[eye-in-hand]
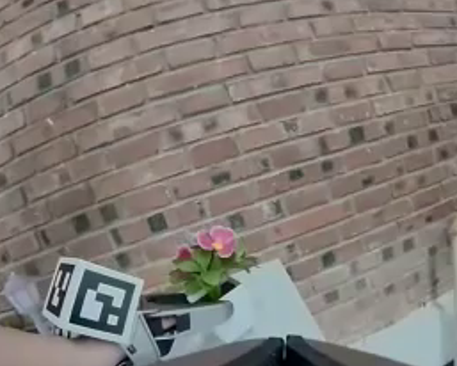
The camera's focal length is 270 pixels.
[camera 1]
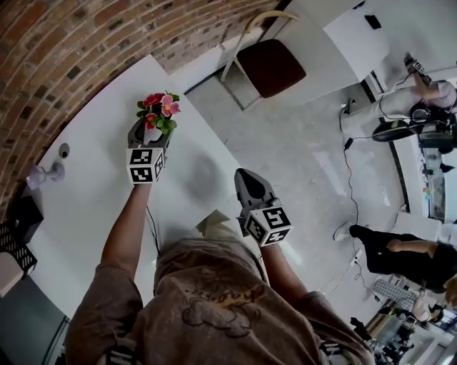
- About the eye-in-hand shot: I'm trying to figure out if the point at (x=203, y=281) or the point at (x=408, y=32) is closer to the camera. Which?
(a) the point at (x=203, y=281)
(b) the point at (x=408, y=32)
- (a)
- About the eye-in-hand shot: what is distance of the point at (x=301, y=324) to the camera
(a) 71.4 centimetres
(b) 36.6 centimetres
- (b)
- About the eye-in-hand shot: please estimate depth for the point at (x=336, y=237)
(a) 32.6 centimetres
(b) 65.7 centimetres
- (b)
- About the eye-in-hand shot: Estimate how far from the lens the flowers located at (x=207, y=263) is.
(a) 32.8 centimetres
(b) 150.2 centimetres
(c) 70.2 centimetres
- (a)
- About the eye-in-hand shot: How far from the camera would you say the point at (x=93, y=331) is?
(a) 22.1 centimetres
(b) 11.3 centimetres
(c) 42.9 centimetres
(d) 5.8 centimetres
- (a)
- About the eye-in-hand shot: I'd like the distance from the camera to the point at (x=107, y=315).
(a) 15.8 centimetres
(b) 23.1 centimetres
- (b)
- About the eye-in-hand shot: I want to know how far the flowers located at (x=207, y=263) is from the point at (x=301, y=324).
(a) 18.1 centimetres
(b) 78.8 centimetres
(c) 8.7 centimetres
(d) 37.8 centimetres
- (a)
